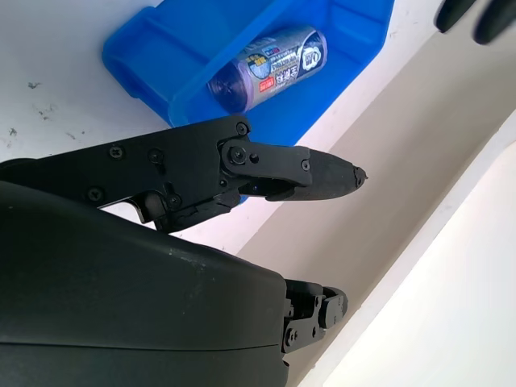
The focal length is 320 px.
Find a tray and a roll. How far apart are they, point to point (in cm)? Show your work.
Tray: pixel (138, 69), depth ≈ 18.0 cm
Roll: pixel (269, 64), depth ≈ 25.4 cm
Gap across the image ≈ 8.3 cm
Depth gap = 25.4 − 18.0 = 7.4 cm
Distance = √(gap across the image² + depth gap²) = √(8.3² + 7.4²) = 11.1 cm
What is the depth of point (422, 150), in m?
0.689
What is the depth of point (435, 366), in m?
0.636
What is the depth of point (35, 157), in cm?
19.7
